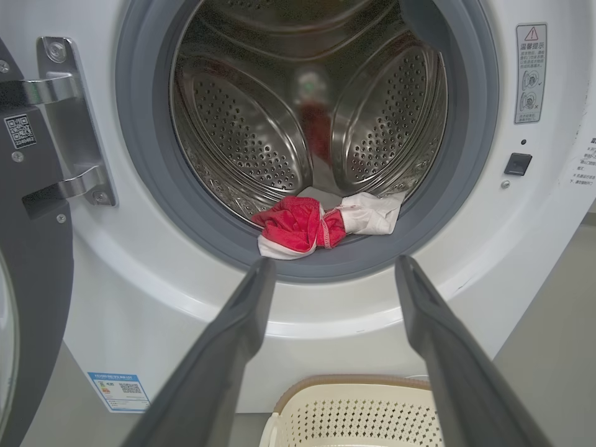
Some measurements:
Q: Estimate the camera's range to pixel (552,117). [m] Return JSON.
A: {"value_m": 0.244}
Q: How far from pixel (287,375) is pixel (151,113) (m)? Return JSON.
A: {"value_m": 0.368}
Q: Looking at this photo, what's the depth of pixel (29,357) (m)? Return JSON.
A: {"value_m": 0.237}
Q: How far does the camera sit from pixel (154,378) (m)? Return JSON.
A: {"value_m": 0.437}
Q: Roughly how far is pixel (29,357) from pixel (63,221) in the actual scene (m)? Return JSON.
A: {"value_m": 0.103}
Q: Find the depth of pixel (151,113). [m] Return JSON.
A: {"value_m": 0.260}
Q: What's the as-the-crow-flies distance from pixel (154,378) to pixel (495,223) (m)? Return JSON.
A: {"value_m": 0.485}
Q: Would you say pixel (63,221) sits under 0.1 meters away from the camera? Return JSON.
A: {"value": false}
